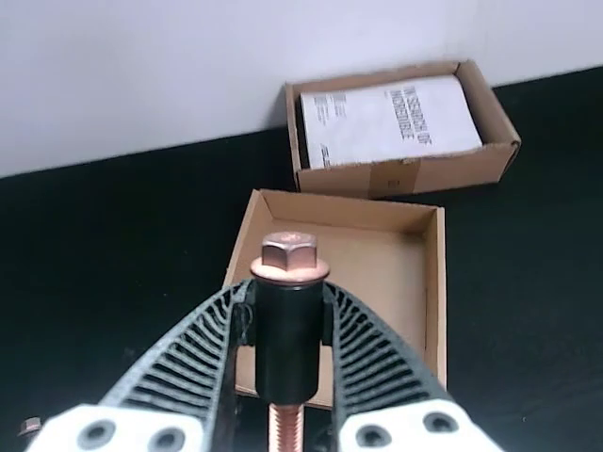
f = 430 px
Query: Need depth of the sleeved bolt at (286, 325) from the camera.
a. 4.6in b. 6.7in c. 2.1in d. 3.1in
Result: a
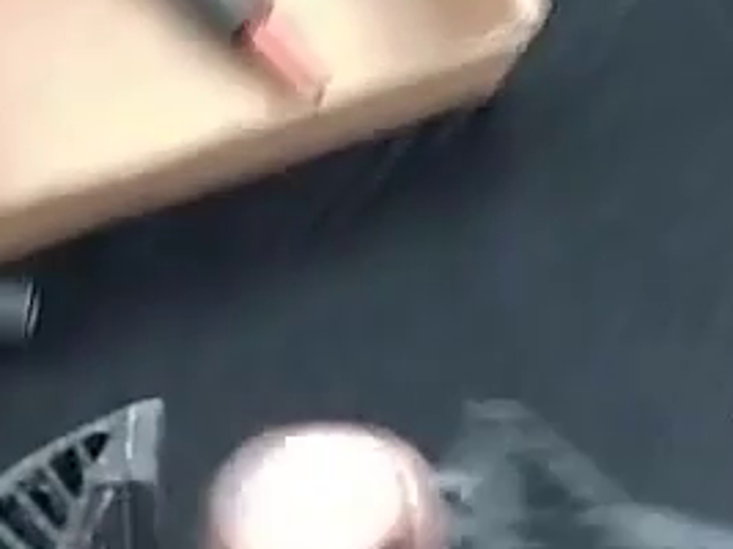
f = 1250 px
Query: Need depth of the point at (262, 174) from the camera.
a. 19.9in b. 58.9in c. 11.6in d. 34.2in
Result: c
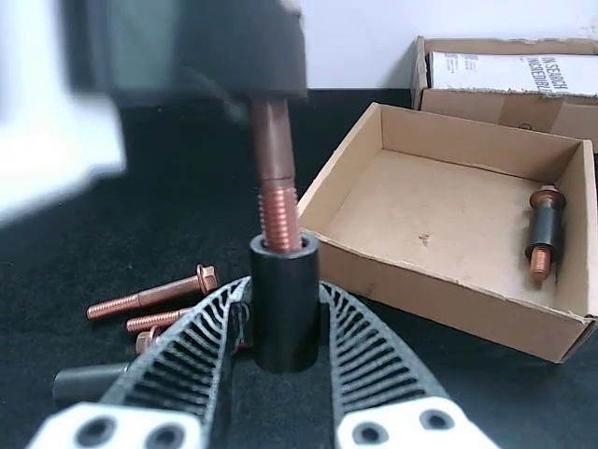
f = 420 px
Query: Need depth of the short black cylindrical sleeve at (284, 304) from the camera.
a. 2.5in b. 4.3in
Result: b
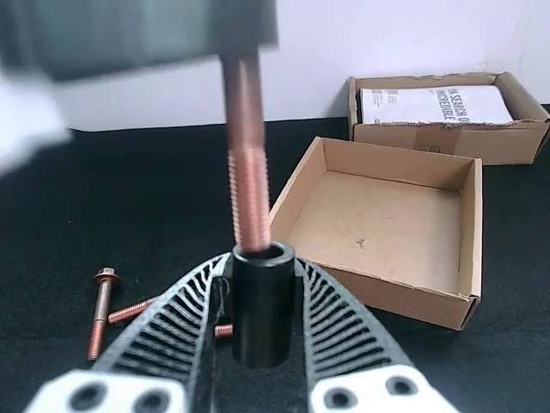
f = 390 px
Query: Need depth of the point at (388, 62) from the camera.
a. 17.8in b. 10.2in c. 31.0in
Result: a
